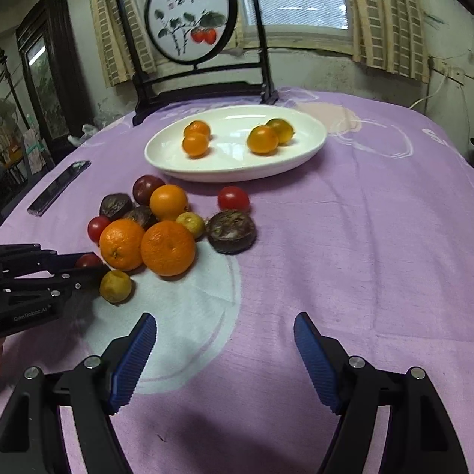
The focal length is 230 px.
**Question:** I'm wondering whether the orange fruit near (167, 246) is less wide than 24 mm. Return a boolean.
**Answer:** false

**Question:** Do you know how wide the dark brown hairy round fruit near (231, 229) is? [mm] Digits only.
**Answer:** 40

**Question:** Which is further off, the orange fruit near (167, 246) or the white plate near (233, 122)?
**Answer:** white plate

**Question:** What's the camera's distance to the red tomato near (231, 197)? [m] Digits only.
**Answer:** 0.209

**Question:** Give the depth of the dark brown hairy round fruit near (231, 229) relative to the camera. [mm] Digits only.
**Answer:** 187

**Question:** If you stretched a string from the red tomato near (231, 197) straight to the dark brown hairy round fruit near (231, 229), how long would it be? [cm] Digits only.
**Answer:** 3.9

